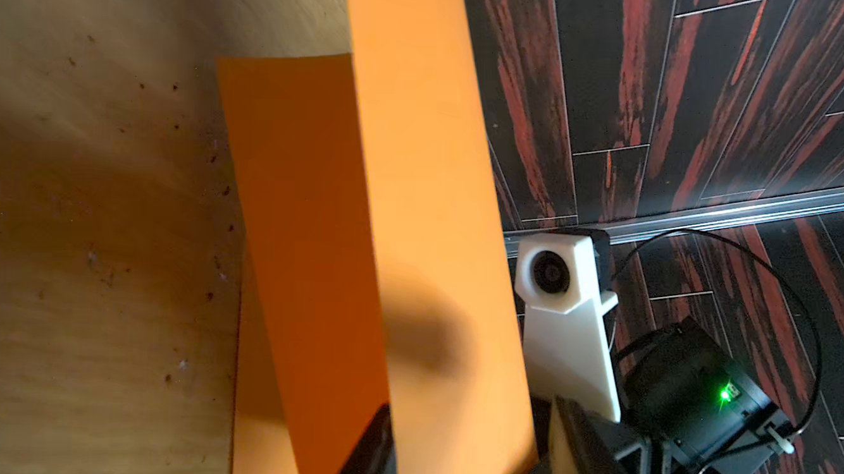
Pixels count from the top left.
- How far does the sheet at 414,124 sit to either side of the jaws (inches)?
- It comes to 0.5 inches to the left.
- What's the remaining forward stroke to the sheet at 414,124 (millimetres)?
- The sheet at 414,124 is 32 millimetres ahead.
